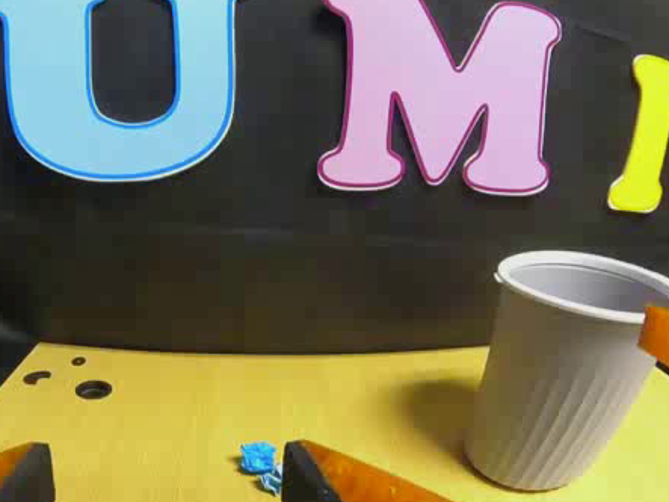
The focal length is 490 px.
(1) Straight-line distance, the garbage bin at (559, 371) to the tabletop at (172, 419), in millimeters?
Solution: 469
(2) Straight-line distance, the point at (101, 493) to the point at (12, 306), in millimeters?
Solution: 391
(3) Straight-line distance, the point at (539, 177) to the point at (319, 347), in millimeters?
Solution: 466
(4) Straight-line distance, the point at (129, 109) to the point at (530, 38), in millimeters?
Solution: 588
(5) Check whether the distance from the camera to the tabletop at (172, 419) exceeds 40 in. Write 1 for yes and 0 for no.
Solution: 0
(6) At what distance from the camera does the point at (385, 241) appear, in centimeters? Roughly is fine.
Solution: 72
